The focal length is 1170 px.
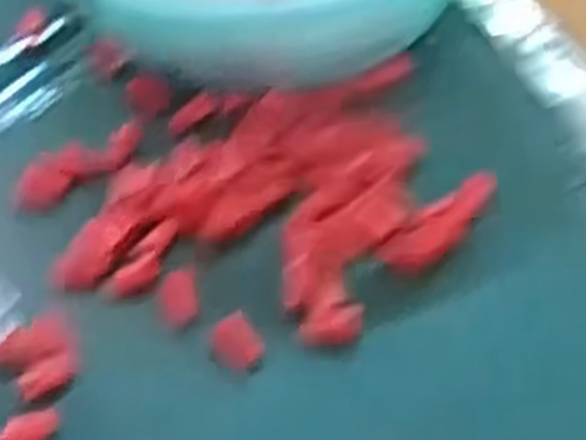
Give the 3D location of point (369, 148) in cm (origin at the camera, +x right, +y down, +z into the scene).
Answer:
(3.7, -3.5, 57.9)

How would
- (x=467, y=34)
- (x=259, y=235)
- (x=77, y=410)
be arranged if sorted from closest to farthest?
(x=77, y=410) < (x=259, y=235) < (x=467, y=34)

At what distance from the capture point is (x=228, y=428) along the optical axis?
1.662 ft

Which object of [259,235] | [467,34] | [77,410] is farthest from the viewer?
[467,34]

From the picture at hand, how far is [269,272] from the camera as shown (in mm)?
545

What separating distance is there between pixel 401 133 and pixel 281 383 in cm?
14.4

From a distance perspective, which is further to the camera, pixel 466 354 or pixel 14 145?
pixel 14 145

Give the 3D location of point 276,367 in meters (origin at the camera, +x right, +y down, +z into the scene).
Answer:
(-0.008, 0.065, 0.521)

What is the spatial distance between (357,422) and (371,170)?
127mm

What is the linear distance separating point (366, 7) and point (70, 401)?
0.795 ft

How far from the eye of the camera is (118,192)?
0.573 m

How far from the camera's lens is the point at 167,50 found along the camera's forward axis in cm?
57.5

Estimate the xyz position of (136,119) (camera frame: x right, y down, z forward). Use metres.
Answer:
(-0.080, -0.051, 0.596)

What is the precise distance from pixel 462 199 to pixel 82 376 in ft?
0.642

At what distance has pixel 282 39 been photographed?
0.585 m

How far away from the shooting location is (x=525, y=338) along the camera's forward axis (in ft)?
1.745

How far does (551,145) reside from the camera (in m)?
0.589

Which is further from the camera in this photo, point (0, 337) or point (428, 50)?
point (428, 50)

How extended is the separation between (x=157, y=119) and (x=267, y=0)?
85mm

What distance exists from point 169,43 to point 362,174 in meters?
0.115

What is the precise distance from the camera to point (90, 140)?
1.963 ft

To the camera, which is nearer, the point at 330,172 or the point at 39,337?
the point at 39,337

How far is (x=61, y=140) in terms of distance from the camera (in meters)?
0.601
